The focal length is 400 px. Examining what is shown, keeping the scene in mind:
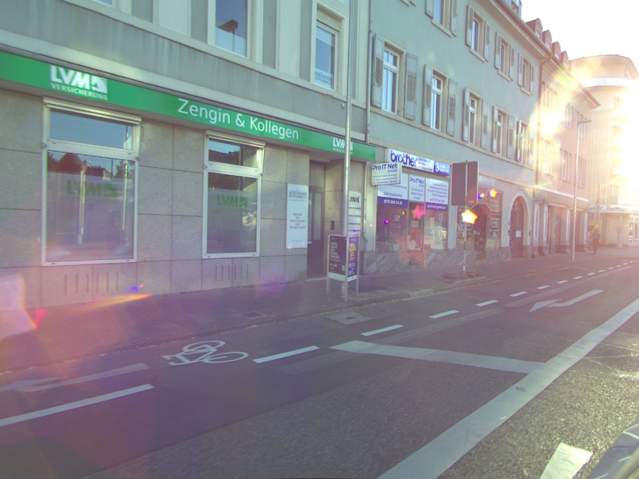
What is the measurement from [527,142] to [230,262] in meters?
19.2

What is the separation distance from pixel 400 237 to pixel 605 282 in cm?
677

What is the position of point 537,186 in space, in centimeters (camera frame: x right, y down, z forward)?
(1216, -284, 2220)

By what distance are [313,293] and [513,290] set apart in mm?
5685

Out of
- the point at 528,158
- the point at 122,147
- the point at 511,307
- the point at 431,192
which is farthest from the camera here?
the point at 528,158

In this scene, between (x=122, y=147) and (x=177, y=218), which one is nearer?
(x=122, y=147)

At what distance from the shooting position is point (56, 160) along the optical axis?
12681 millimetres

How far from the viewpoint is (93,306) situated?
6.53 m

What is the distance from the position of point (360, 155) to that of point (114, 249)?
6746 millimetres

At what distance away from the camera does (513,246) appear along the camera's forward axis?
20.9m

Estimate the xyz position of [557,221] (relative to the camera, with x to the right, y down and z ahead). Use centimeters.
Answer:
(1535, -112, 2566)

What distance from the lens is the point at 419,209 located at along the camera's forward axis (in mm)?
16602

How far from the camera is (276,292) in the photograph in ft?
27.5

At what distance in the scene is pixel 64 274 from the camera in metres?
6.55

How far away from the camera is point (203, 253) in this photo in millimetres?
8253

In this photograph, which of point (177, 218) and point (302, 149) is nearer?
point (177, 218)

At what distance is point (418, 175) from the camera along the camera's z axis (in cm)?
1397

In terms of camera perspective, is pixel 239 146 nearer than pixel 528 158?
Yes

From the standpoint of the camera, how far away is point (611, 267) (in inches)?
703

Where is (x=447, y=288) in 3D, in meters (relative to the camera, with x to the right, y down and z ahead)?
(3.27, 1.21, 10.21)

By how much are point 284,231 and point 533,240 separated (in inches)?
706

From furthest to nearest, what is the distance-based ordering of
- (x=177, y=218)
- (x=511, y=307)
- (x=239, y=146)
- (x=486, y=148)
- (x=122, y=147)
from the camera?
1. (x=486, y=148)
2. (x=239, y=146)
3. (x=511, y=307)
4. (x=177, y=218)
5. (x=122, y=147)

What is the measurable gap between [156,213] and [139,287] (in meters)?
1.38
